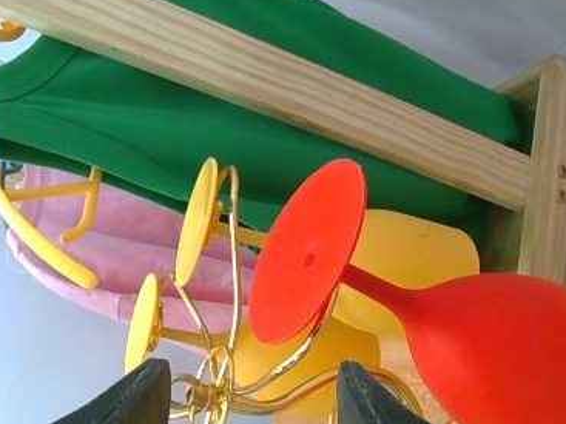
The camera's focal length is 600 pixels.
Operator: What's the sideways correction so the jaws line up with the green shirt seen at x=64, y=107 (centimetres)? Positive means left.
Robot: 12.6
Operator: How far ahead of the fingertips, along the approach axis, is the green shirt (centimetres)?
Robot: 24.7
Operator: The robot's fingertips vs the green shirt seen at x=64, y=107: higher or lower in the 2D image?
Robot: lower
